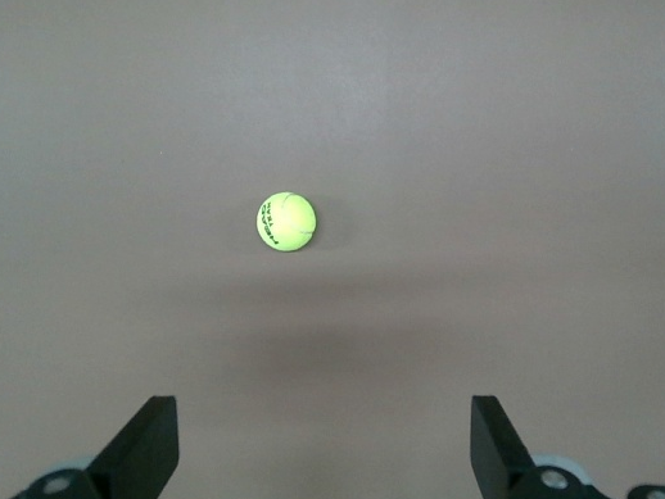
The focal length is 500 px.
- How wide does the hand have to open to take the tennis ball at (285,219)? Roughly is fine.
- About 6 centimeters, judging by the image.
